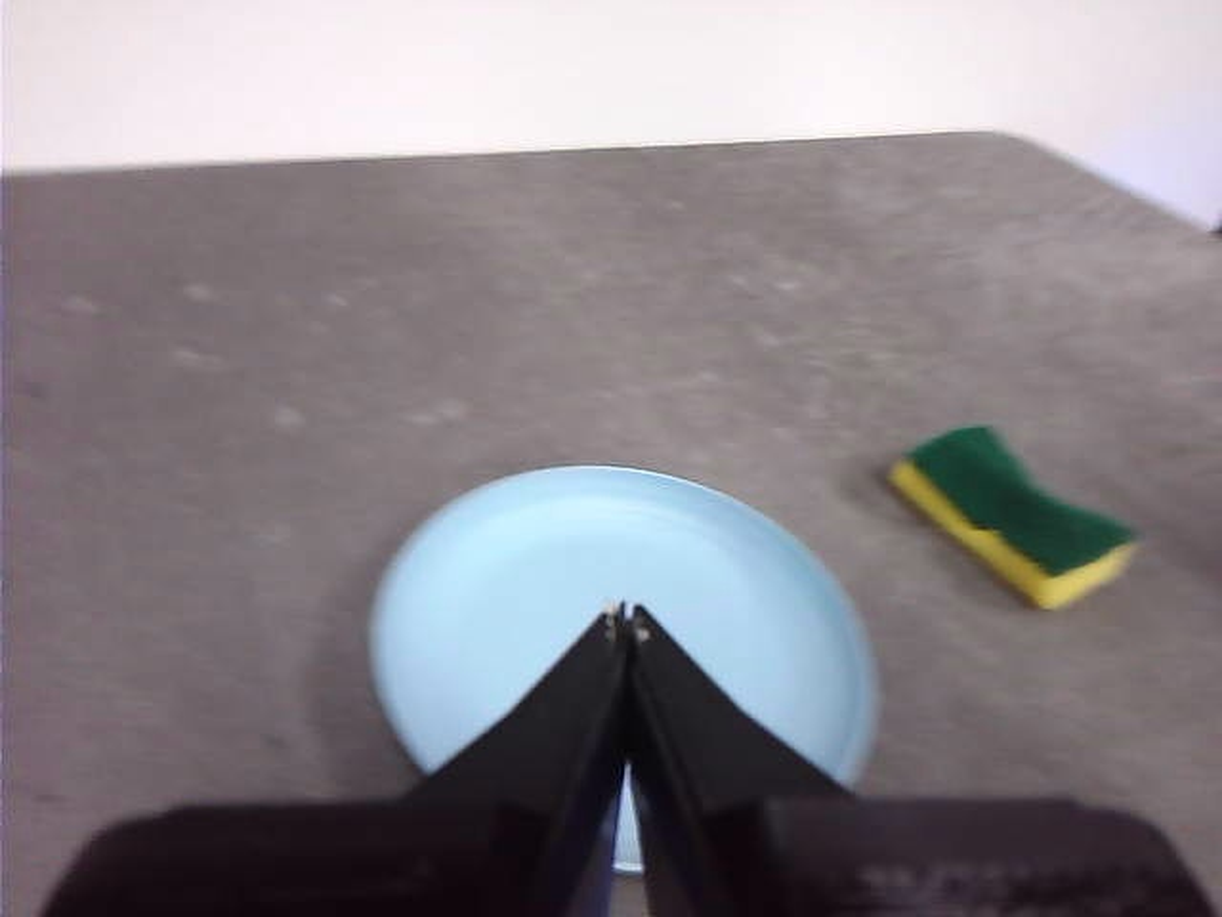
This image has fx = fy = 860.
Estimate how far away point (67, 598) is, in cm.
36.0
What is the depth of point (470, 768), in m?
0.08
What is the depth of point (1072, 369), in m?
0.64
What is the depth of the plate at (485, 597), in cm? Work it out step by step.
Physical size: about 20.8 cm
Edge pixels: (373, 614), (862, 628)
Size in pixels = sqrt((862 - 373)^2 + (628 - 614)^2) = 489 px
Depth = focal length * physical size / size in pixels = 860 * 20.8 / 489 = 36.6 cm
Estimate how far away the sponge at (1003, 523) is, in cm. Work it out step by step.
Physical size: about 4.6 cm
Edge pixels: (980, 557), (1033, 483)
Size in pixels = sqrt((1033 - 980)^2 + (557 - 483)^2) = 91 px
Depth = focal length * physical size / size in pixels = 860 * 4.6 / 91 = 43.5 cm
